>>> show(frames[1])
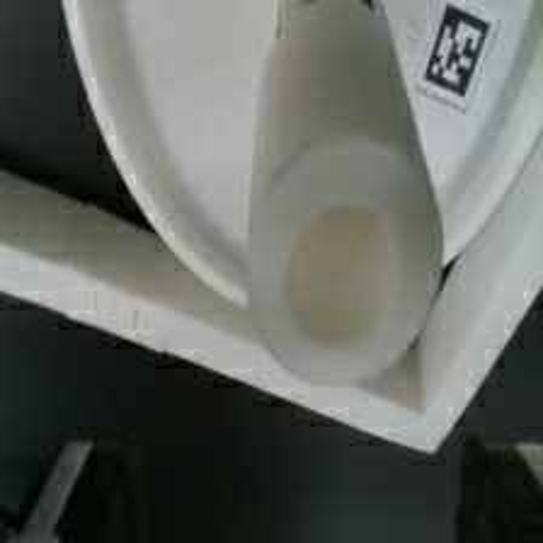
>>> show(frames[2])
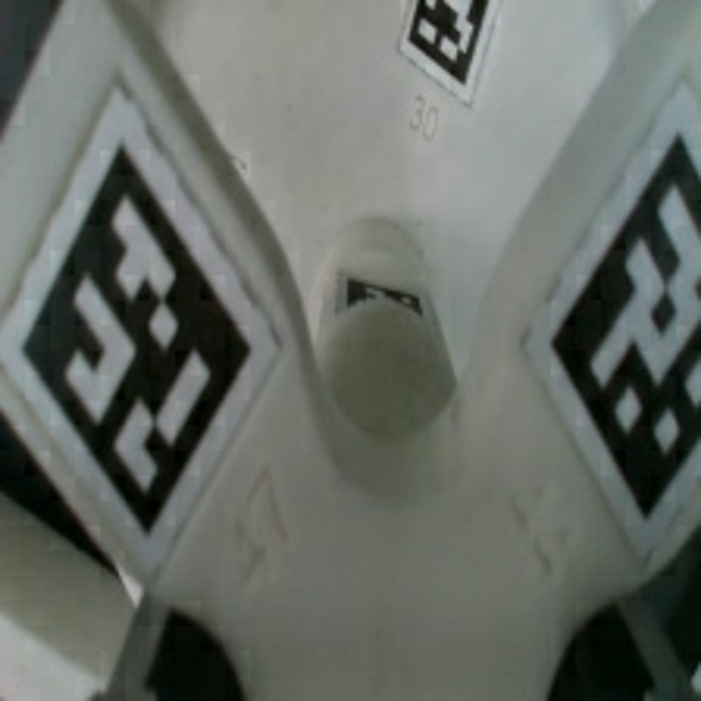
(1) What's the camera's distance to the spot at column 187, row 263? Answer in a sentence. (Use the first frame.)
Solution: It's 20.2 cm away.
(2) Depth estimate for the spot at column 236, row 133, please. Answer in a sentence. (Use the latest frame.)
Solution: I'd say 15.9 cm.
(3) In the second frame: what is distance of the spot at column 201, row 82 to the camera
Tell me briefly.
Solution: Depth: 15.6 cm.
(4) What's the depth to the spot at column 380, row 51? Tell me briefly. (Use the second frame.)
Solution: 15.2 cm.
